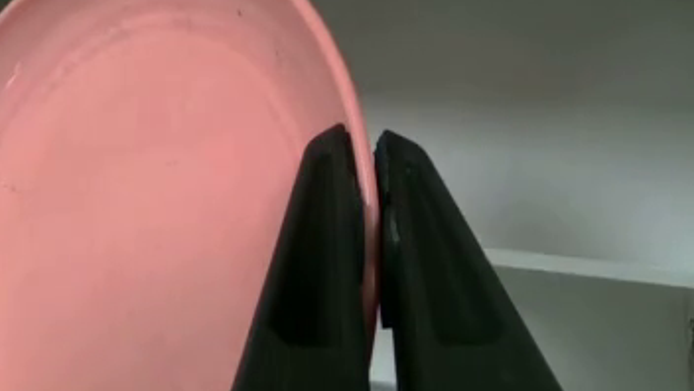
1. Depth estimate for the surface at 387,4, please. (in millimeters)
377 mm
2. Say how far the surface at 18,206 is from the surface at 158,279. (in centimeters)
5.7 cm
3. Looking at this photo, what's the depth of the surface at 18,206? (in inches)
7.2 in
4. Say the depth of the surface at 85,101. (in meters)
0.174 m
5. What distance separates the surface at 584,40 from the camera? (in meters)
0.332 m
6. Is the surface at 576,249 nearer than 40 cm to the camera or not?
Yep
